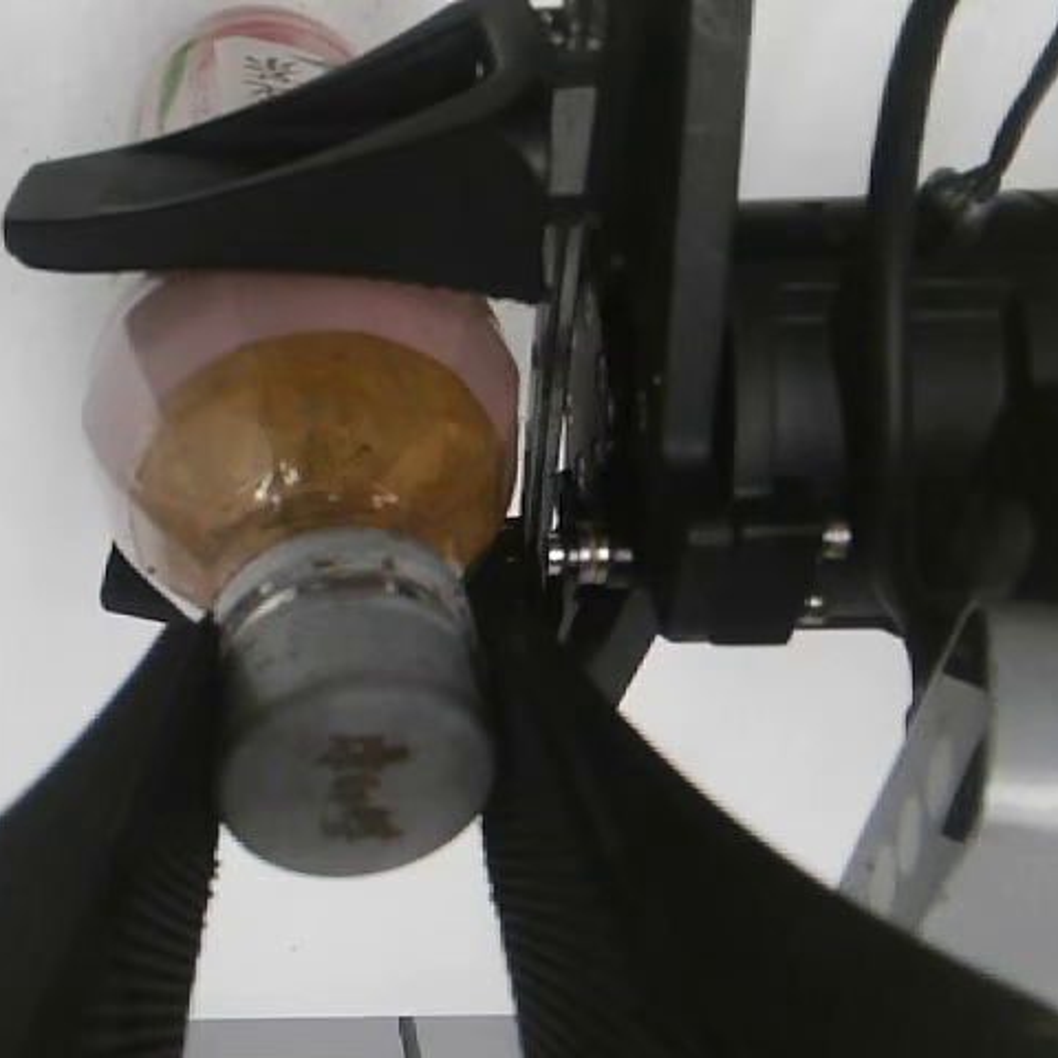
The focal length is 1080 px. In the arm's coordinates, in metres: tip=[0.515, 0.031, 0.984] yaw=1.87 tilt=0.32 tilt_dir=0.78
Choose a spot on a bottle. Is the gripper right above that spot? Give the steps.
Bottle: at (303, 435)
Going straight down, the gripper lands at: (358, 714)
Offset right in the image ~ -0.003 m
Offset up in the image ~ 0.019 m
Image right, in the arm's axes = (cos(yaw), sin(yaw)) = (cos(1.87), sin(1.87)) = (-0.295, 0.956)
Image up, in the arm's axes = (-sin(yaw), cos(yaw)) = (-0.956, -0.295)
Move = offset right * image right + offset up * image up = -0.003 * (-0.295, 0.956) + 0.019 * (-0.956, -0.295) = (-0.017, -0.008) m
Target = tip + move = (0.515, 0.031) + (-0.017, -0.008) = (0.498, 0.023) m
Distance to move = sqrt((-0.017)**2 + (-0.008)**2) = 0.019 m
Lined up (within 0.02 m)? 0.019 < 0.02, so yes
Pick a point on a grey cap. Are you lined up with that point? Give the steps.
Grey cap: at (355, 743)
Going straight down, the gripper lands at: (358, 714)
Offset right in the image ~ -0.003 m
Offset up in the image ~ 0.013 m (measured in the arm's xy plane; from this camera angle, the point appears below the landing spot)
Image right, in the arm's axes = (cos(yaw), sin(yaw)) = (cos(1.87), sin(1.87)) = (-0.295, 0.956)
Image up, in the arm's axes = (-sin(yaw), cos(yaw)) = (-0.956, -0.295)
Move = offset right * image right + offset up * image up = -0.003 * (-0.295, 0.956) + 0.013 * (-0.956, -0.295) = (-0.012, -0.007) m
Target = tip + move = (0.515, 0.031) + (-0.012, -0.007) = (0.503, 0.024) m
Distance to move = sqrt((-0.012)**2 + (-0.007)**2) = 0.014 m
Lined up (within 0.02 m)? 0.014 < 0.02, so yes
